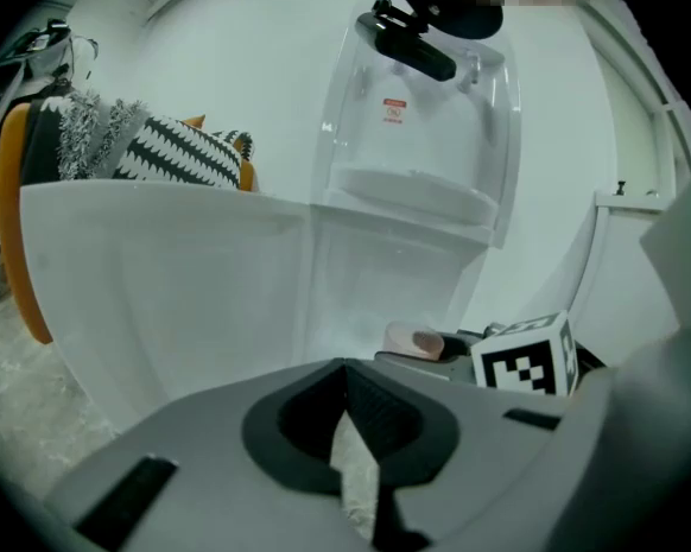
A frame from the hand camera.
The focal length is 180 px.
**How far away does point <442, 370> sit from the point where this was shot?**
156 mm

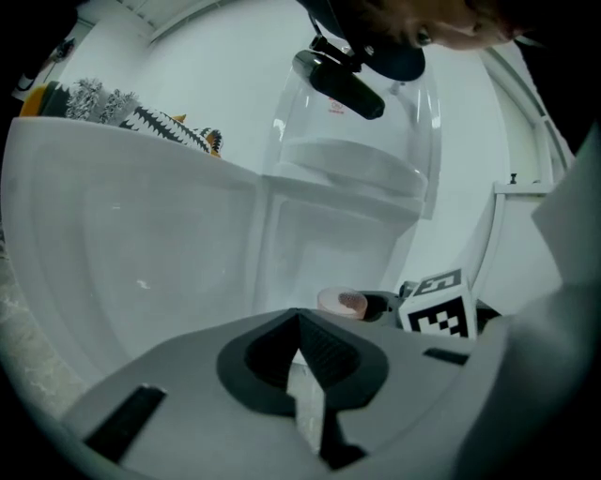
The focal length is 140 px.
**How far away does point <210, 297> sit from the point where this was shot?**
199 mm

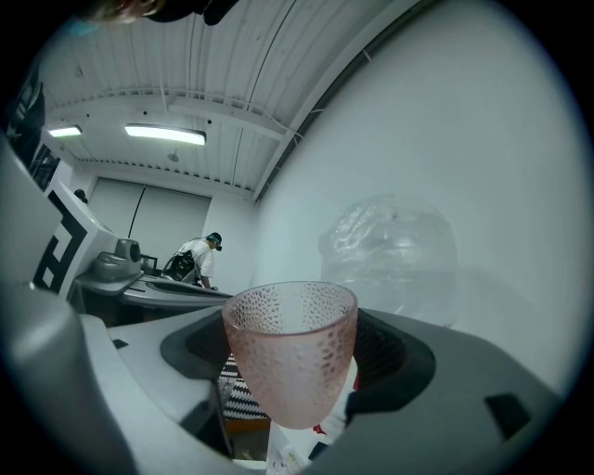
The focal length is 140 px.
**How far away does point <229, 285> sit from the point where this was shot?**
2543 mm

